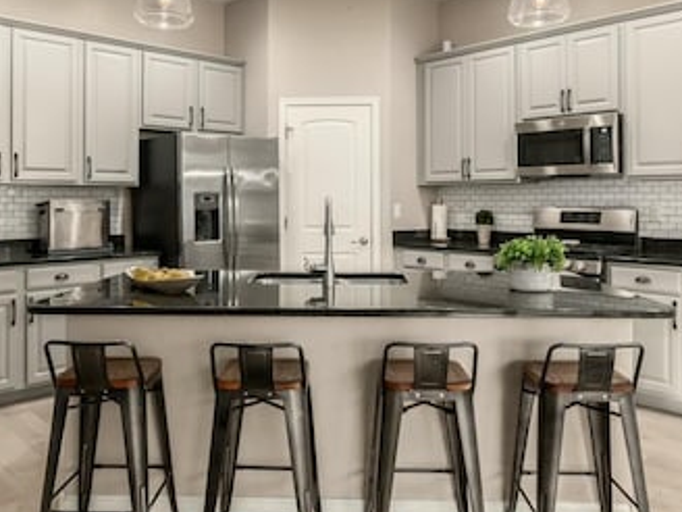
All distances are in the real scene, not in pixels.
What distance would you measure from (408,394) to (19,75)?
11.9 ft

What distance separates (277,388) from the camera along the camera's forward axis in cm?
240

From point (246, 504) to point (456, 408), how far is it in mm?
1015

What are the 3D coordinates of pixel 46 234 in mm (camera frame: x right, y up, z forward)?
(-2132, 164, 4687)

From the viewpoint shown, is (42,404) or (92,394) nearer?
(92,394)

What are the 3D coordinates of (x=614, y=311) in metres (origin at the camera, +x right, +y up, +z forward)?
(0.98, -0.19, 2.46)

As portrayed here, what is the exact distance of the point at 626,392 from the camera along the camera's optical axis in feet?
7.90

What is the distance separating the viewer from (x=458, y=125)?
18.2 feet

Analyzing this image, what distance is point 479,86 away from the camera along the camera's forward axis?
17.6 ft

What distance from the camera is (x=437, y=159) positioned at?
5731 millimetres

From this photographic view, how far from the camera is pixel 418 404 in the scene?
2.50 meters

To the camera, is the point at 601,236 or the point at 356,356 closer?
the point at 356,356

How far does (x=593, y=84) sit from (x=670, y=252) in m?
1.29

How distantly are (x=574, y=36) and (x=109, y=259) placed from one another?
3.75 meters

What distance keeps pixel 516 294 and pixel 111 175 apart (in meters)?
3.43

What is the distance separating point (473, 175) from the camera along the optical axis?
549cm

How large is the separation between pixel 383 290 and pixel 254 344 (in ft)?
2.29

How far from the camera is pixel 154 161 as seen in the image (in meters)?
5.09

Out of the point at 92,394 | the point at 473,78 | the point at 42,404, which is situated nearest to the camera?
the point at 92,394

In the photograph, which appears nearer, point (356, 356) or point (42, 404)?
point (356, 356)

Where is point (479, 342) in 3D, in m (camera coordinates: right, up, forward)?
(0.55, -0.34, 2.74)

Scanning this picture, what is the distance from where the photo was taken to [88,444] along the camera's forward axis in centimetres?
266

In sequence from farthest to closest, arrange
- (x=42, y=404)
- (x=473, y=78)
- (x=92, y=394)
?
(x=473, y=78) → (x=42, y=404) → (x=92, y=394)
